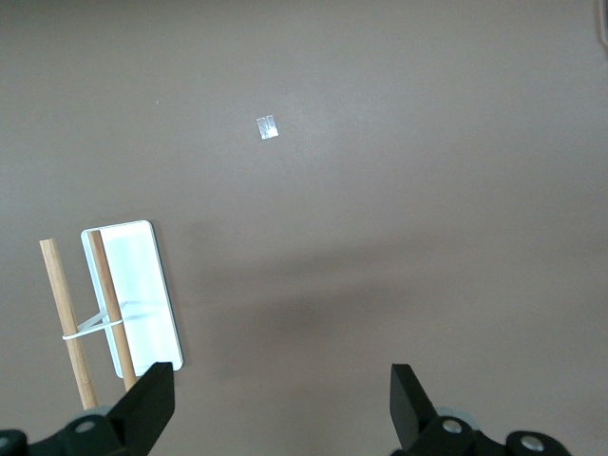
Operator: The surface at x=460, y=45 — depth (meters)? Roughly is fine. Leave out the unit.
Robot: 0.51
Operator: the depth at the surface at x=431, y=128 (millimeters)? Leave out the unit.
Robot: 525
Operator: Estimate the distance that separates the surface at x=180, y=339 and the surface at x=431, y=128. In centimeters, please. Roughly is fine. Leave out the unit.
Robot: 49
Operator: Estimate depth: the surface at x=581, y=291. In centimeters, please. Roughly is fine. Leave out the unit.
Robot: 56
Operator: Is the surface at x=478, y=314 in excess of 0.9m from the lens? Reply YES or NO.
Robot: NO
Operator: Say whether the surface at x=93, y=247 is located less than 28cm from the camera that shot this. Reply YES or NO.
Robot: NO
